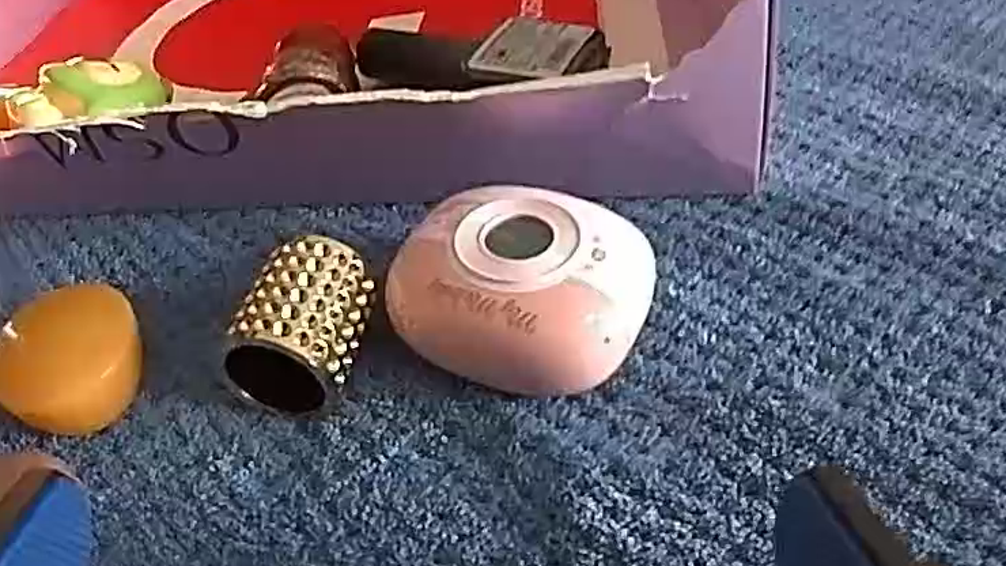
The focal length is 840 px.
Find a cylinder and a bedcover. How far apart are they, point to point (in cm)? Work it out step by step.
Cylinder: pixel (302, 323), depth ≈ 15.5 cm
Bedcover: pixel (972, 313), depth ≈ 15.4 cm
Offset across the image ≈ 14.2 cm
Depth offset = 15.5 - 15.4 = 0.1 cm
Distance = sqrt(offset across the image^2 + depth offset^2) = sqrt(14.2^2 + 0.1^2) = 14.2 cm
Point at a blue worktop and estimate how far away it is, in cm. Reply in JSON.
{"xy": [972, 245], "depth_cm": 16.7}
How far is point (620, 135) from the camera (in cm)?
18.6
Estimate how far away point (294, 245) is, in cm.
17.1
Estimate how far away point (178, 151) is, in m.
0.203
